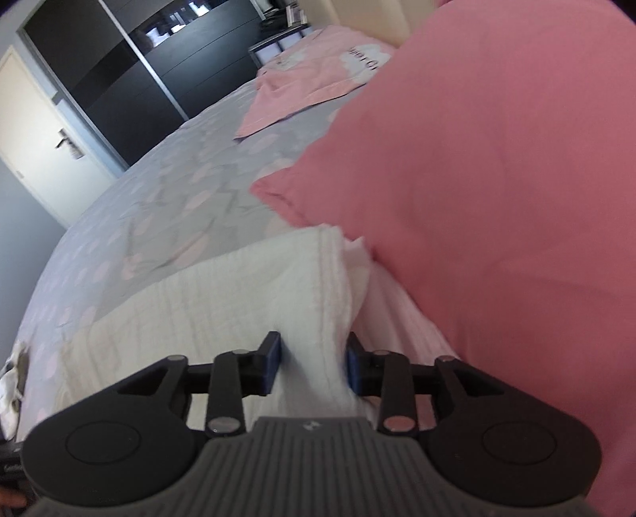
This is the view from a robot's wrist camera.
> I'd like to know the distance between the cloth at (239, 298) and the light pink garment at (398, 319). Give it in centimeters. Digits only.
8.5
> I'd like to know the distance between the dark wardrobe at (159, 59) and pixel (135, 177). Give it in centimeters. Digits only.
136.2
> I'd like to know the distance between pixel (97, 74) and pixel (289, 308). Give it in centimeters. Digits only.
264.7
